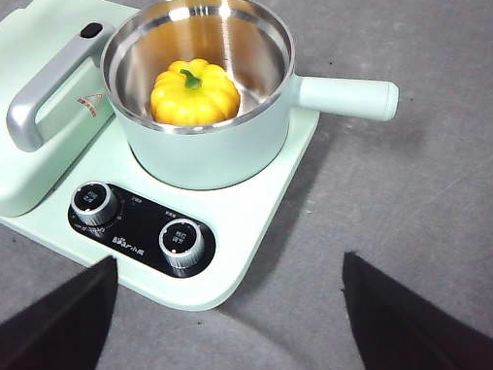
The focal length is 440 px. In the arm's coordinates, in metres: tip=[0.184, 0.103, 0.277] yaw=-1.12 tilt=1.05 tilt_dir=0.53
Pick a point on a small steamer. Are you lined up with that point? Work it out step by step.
Small steamer: at (200, 145)
Where the gripper would land if it went straight down: below the picture
Offset right in the picture ≈ -0.038 m
Offset up in the picture ≈ 0.160 m
Picture right, in the arm's axes = (cos(yaw), sin(yaw)) = (cos(-1.12), sin(-1.12)) = (0.436, -0.900)
Picture up, in the arm's axes = (-sin(yaw), cos(yaw)) = (0.900, 0.436)
Move = offset right * picture right + offset up * picture up = -0.038 * (0.436, -0.900) + 0.160 * (0.900, 0.436) = (0.127, 0.104) m
Target = tip + move = (0.184, 0.103) + (0.127, 0.104) = (0.311, 0.207) m
Length of the move = sqrt(0.127^2 + 0.104^2) = 0.164 m
Lined up (within 0.02 m)? 0.164 >= 0.02, so no
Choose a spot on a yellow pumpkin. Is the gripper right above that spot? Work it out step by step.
Yellow pumpkin: at (194, 92)
Where the gripper would land if it went straight down: below the picture
Offset right in the picture ≈ -0.048 m
Offset up in the picture ≈ 0.229 m
Picture right, in the arm's axes = (cos(yaw), sin(yaw)) = (cos(-1.12), sin(-1.12)) = (0.436, -0.900)
Picture up, in the arm's axes = (-sin(yaw), cos(yaw)) = (0.900, 0.436)
Move = offset right * picture right + offset up * picture up = -0.048 * (0.436, -0.900) + 0.229 * (0.900, 0.436) = (0.185, 0.143) m
Target = tip + move = (0.184, 0.103) + (0.185, 0.143) = (0.369, 0.246) m
Length of the move = sqrt(0.185^2 + 0.143^2) = 0.234 m
Lined up (within 0.02 m)? 0.234 >= 0.02, so no
